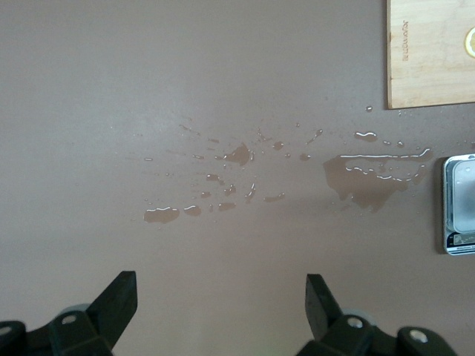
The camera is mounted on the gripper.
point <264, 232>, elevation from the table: 0 millimeters
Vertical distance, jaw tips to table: 417 millimeters
